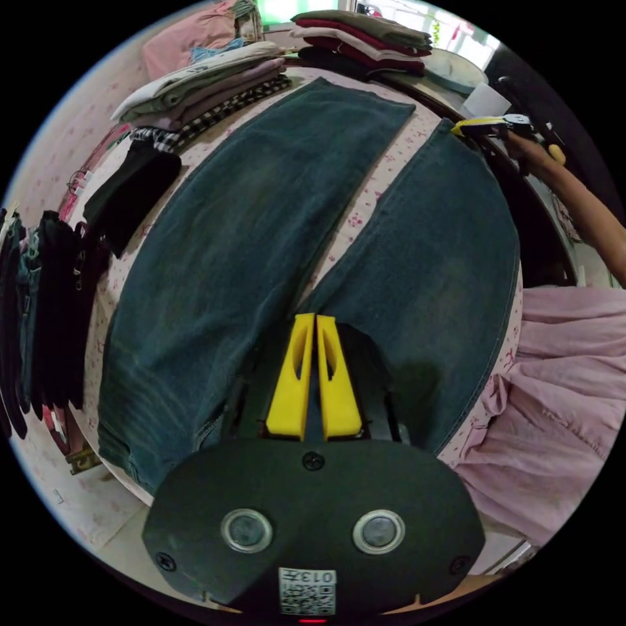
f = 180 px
Query: Work out how far pixel (x=229, y=180) is from the camera's viewpoint.
Result: About 19.8cm
Query: What distance separates pixel (x=419, y=197) from the camera?
Result: About 19.3cm
Query: How far would I have to move to get from pixel (x=409, y=214) to pixel (x=375, y=233) in a straight line?
Result: About 6.1cm
Query: Compute the depth of pixel (x=401, y=295) in camera coordinates.
Result: About 18.0cm
Query: What's the camera depth reading for pixel (x=375, y=233)?
Result: About 18.5cm
Query: Would you say pixel (x=380, y=159) lies more than 9cm from where the camera is? Reply YES or NO.
Result: YES
